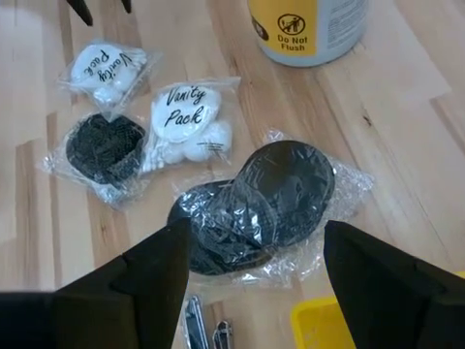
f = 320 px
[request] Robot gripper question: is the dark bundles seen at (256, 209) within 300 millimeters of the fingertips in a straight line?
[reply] yes
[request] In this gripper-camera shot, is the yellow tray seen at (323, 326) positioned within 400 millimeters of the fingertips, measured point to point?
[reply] yes
